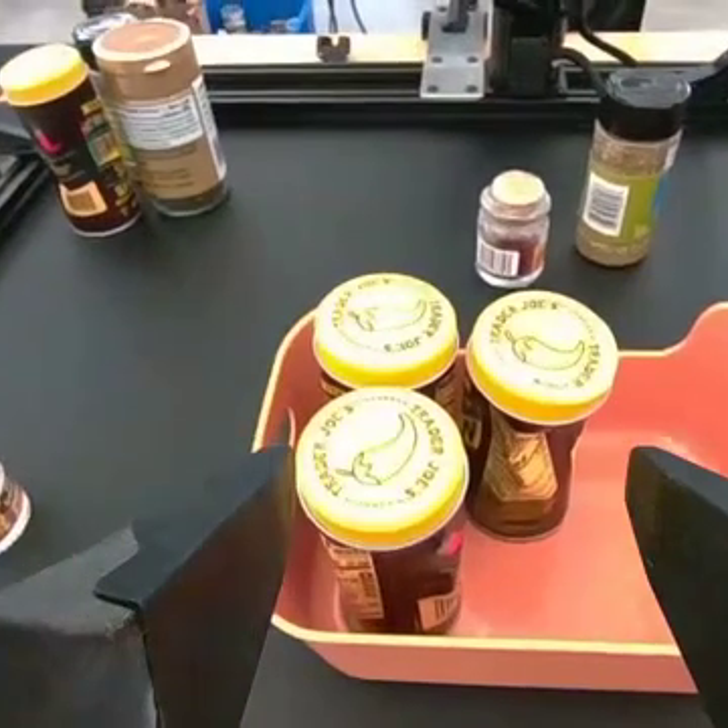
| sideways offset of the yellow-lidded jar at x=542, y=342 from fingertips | Right by 3.6cm. |
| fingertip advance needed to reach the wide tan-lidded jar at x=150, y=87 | 32.9cm. |
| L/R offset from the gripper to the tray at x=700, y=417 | Right by 12.4cm. |
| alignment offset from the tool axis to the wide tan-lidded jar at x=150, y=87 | Left by 16.2cm and up by 8.2cm. |
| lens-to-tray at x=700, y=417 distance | 29.4cm. |
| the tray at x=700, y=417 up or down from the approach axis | Down. |
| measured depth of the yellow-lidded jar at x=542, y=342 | 21.9cm. |
